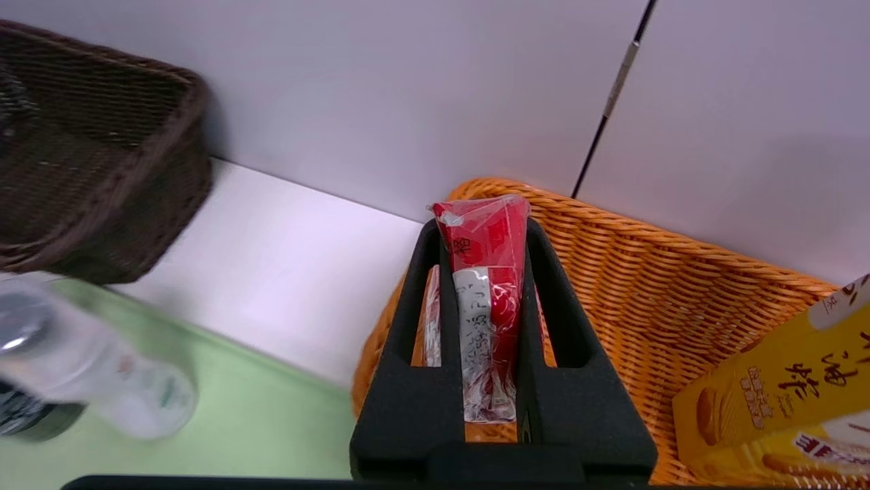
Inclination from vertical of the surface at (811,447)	3°
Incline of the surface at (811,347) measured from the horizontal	89°
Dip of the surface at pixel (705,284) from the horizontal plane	72°
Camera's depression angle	54°
